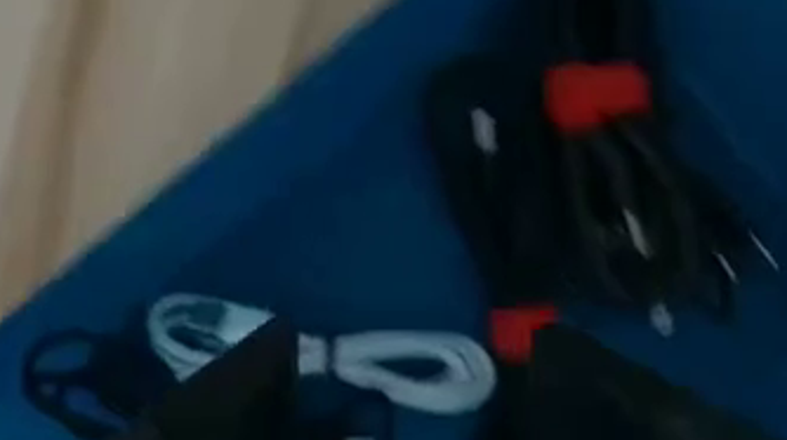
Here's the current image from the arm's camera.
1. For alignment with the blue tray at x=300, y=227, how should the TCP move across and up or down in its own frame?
3.1 cm left; 3.6 cm down
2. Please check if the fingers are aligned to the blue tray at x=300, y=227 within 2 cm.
no
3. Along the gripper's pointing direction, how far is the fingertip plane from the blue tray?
16.3 cm
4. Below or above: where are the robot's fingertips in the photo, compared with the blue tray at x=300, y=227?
below
